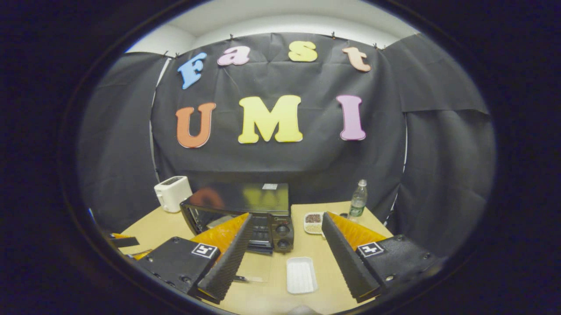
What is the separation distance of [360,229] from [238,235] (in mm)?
107

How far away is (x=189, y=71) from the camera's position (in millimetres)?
630

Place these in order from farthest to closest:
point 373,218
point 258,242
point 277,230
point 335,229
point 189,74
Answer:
point 189,74, point 373,218, point 258,242, point 277,230, point 335,229

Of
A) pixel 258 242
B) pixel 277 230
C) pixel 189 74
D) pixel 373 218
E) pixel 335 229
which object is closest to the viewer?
pixel 335 229

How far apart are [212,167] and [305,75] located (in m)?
0.815

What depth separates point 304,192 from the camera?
0.753 meters

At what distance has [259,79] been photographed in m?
0.677

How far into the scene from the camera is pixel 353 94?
65.4 centimetres

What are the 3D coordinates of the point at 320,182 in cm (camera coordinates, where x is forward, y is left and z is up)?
(74.3, -20.9, -13.4)

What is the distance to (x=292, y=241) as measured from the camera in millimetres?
353

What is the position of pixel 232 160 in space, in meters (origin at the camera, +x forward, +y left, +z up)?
(0.731, 0.269, 0.000)

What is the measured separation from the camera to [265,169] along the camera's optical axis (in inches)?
28.73

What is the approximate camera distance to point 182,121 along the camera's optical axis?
0.699m

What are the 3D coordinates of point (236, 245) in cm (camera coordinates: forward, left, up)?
(8.8, 3.6, -7.7)

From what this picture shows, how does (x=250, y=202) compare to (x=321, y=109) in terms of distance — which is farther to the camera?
(x=321, y=109)

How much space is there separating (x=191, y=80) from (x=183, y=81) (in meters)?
0.086

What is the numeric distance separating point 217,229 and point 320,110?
74.9 cm

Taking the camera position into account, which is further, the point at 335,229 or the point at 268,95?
the point at 268,95

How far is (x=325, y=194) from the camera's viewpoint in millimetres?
756

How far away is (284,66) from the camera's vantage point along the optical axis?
0.658 meters

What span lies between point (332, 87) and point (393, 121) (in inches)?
18.55

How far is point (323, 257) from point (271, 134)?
0.664m

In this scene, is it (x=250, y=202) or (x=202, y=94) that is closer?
(x=250, y=202)
